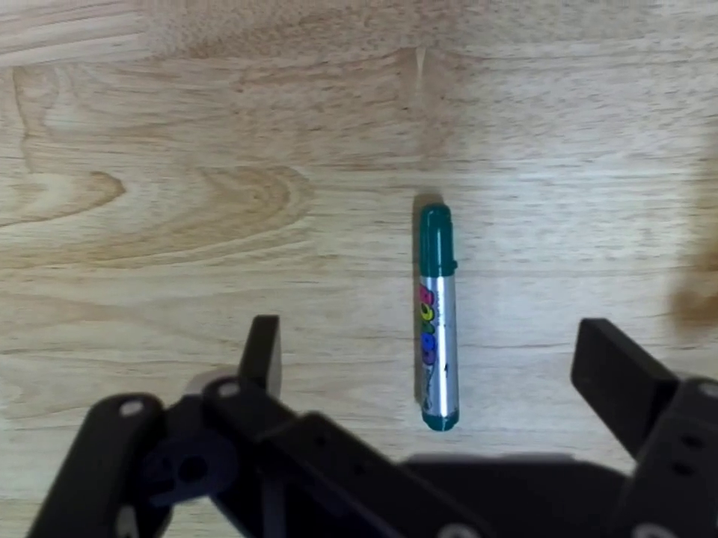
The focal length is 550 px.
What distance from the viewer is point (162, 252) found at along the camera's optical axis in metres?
0.282

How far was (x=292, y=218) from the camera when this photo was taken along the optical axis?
0.901 ft

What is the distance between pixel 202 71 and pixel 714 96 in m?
0.232

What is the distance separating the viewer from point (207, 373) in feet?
0.988

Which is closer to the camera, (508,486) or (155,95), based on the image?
(508,486)

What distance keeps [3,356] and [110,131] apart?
0.488ft

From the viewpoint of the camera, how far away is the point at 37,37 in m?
0.251

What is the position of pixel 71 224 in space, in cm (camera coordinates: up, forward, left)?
(2.3, 27.8, 15.0)

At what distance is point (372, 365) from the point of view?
0.299m

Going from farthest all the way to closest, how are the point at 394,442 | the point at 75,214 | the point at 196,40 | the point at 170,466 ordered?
the point at 394,442
the point at 75,214
the point at 196,40
the point at 170,466

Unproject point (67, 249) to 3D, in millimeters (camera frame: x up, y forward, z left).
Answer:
(11, 282, 154)

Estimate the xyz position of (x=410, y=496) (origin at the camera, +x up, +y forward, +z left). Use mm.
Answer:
(-32, 77, -7)

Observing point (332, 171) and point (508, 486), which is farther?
point (332, 171)

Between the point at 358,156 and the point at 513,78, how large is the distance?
0.078 meters

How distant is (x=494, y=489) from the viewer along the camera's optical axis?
0.090 meters

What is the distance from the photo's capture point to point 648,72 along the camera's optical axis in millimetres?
252

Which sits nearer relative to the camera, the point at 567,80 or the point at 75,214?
the point at 567,80

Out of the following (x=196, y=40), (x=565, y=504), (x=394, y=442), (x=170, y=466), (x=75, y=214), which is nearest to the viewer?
(x=565, y=504)

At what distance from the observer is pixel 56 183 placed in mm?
272

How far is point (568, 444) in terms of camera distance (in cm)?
31.1

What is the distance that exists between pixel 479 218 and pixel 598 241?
2.32 inches

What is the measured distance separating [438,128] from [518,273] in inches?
3.28

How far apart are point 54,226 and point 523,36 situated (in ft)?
0.810
